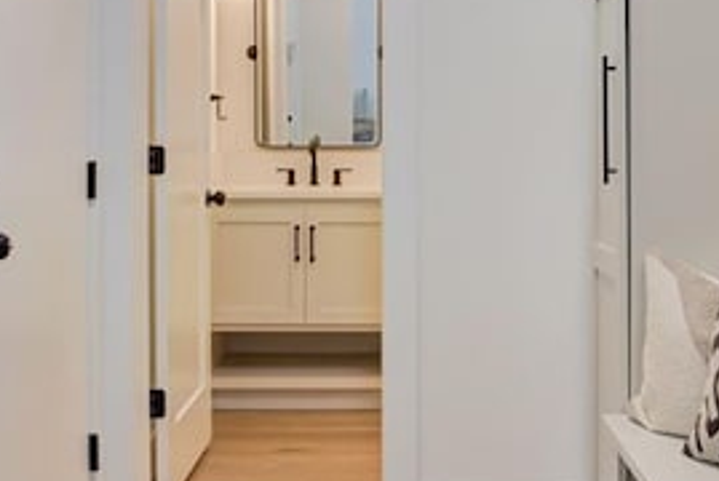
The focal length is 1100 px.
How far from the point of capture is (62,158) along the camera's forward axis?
2.72 metres

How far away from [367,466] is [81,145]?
5.06 ft

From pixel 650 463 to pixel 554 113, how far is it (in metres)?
1.12

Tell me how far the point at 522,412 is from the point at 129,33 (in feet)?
4.91

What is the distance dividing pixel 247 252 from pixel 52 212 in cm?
184

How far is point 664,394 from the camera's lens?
2349 millimetres

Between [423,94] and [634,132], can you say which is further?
[423,94]

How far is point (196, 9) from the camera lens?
12.1 ft

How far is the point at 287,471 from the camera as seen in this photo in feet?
12.2

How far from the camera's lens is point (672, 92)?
2.47 meters

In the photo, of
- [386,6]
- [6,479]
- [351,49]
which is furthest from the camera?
[351,49]

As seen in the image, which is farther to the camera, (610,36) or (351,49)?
(351,49)

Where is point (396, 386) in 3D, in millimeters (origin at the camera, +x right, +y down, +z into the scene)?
(105, 395, 3050)

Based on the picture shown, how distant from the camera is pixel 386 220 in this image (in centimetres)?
301

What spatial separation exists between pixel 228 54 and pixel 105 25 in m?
1.93

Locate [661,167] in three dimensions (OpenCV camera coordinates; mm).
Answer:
(694, -169, 2489)

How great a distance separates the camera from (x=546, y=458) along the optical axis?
3072 mm

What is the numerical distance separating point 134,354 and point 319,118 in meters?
2.04

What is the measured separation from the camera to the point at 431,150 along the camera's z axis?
118 inches

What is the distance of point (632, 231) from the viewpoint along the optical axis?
2520mm

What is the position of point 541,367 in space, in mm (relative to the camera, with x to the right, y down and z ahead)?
(503, 347, 3052)

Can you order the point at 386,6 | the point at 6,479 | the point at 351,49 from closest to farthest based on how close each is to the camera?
the point at 6,479 → the point at 386,6 → the point at 351,49

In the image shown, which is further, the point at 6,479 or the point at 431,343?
the point at 431,343
